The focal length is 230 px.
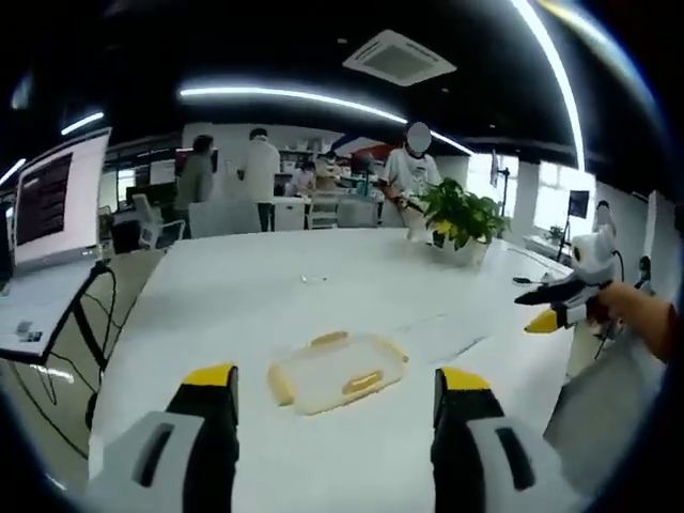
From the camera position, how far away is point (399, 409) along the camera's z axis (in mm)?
236

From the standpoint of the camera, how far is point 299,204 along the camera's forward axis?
3011mm

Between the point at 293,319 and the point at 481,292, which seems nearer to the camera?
the point at 293,319

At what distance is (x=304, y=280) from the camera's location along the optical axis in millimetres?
590

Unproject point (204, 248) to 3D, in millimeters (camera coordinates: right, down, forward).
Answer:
(-539, -66, 795)

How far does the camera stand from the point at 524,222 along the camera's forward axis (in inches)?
156.91

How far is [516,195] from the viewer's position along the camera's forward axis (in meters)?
4.067

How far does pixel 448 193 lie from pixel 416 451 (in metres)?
0.832

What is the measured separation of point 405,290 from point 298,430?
17.67 inches

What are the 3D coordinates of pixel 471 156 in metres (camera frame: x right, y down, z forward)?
(3.630, -2.943, 4.835)

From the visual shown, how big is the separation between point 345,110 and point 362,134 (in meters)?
1.158

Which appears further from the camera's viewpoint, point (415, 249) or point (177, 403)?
point (415, 249)

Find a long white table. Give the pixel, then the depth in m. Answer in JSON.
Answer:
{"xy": [246, 310], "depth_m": 0.428}

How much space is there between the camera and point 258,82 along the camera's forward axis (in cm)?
270.7

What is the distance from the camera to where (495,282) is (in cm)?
66.3

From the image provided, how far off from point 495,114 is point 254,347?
4.719m

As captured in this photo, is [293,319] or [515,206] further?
[515,206]

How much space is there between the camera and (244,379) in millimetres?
264
